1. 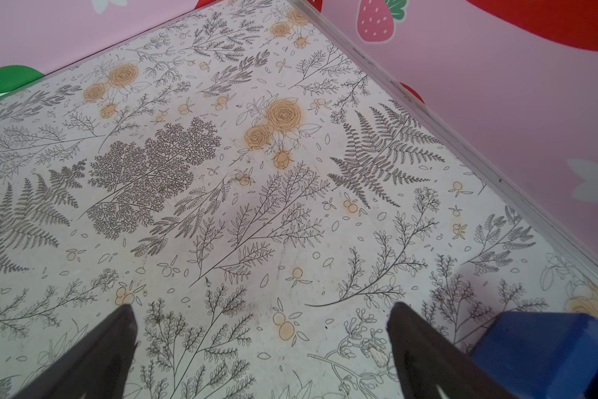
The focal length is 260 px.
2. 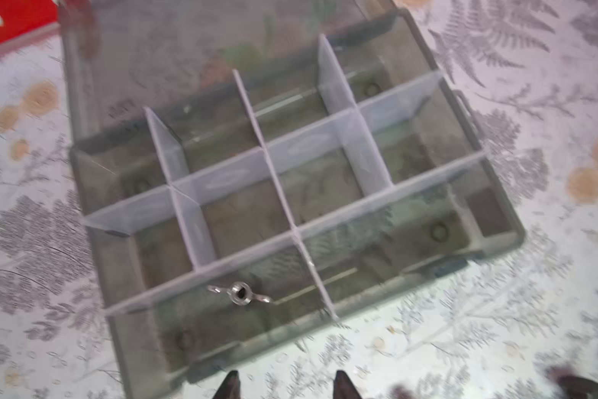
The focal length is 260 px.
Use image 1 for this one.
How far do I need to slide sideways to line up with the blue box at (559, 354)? Right 6.4 inches
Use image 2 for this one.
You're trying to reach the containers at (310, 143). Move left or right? Right
